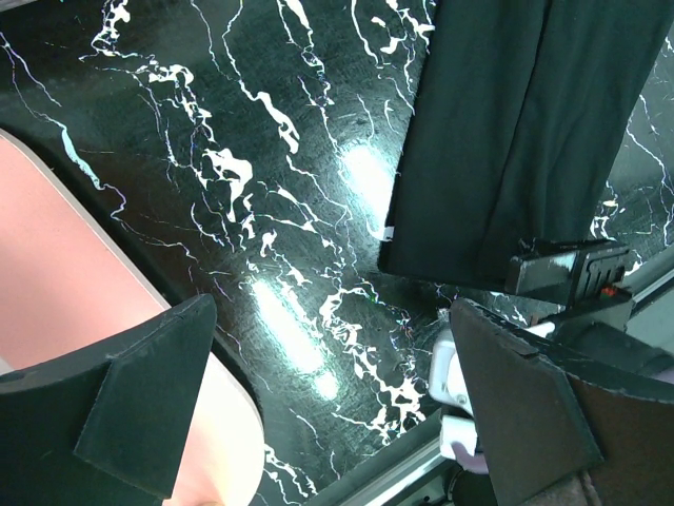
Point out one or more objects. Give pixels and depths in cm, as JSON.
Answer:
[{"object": "black shirt", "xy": [506, 127], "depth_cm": 35.1}]

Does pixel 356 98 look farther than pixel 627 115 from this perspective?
No

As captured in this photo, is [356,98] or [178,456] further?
[356,98]

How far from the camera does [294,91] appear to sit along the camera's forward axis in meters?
0.321

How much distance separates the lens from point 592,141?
36.9 centimetres

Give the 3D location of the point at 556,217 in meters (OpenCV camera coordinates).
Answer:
(0.202, -0.036, 0.378)

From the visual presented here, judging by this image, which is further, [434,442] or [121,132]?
[434,442]

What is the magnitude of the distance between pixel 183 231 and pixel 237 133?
88mm

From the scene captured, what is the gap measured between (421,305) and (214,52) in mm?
268

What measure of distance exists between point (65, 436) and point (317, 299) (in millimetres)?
287

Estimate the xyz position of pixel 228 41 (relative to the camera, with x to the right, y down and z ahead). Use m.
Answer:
(-0.083, -0.162, 0.306)

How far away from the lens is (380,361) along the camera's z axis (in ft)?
1.232

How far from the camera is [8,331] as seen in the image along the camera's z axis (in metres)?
0.288

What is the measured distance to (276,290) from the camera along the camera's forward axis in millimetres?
346

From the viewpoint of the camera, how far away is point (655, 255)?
411mm

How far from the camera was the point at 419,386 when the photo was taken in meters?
0.388

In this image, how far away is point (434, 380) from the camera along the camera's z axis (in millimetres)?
232

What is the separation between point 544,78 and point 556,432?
35.3 centimetres
